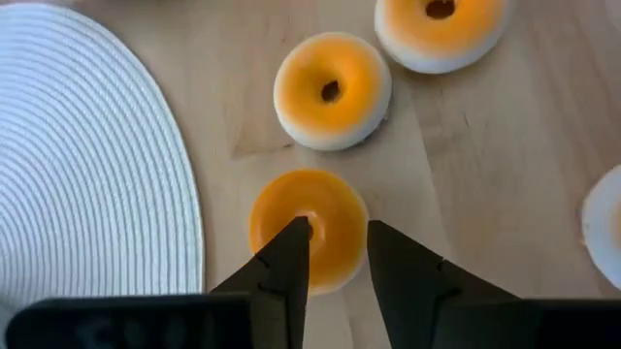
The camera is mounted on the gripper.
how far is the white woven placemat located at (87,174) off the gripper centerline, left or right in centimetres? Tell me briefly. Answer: Roughly 14.2 centimeters to the left.
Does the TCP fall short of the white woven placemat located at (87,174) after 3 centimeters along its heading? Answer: Yep.
